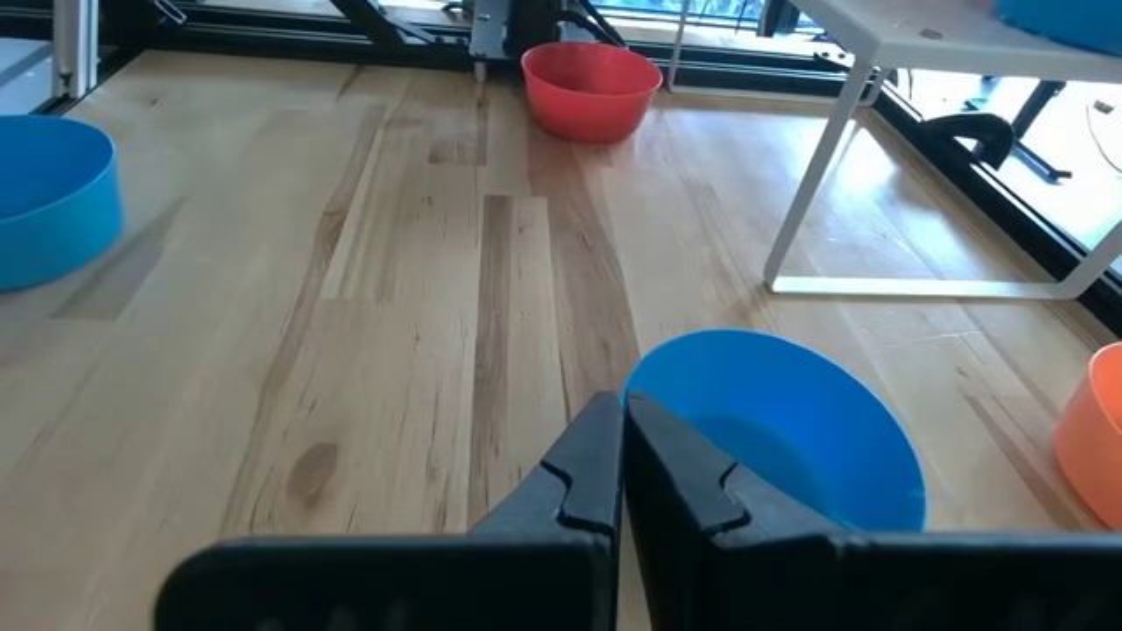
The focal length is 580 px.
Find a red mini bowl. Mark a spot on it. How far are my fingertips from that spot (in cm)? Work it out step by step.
Where the fingertips would meet: at (629, 420), depth ≈ 10.9 cm
Red mini bowl: at (609, 76), depth ≈ 52.5 cm
Ahead = object depth - fingertip depth = 52.5 - 10.9 = 41.6 cm
Right of the fingertips ≈ 2.2 cm
Down from the fingertips ≈ -24.0 cm
Straight-line distance = sqrt(ahead^2 + right^2 + down^2) = sqrt(41.6^2 + 2.2^2 + (-24.0)^2) = 48.1 cm
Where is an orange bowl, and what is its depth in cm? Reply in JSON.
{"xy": [1089, 430], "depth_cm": 26.3}
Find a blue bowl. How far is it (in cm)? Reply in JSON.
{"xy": [781, 409], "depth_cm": 27.7}
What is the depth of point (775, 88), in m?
0.607
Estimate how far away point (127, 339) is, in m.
0.287
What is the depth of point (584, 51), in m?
0.523
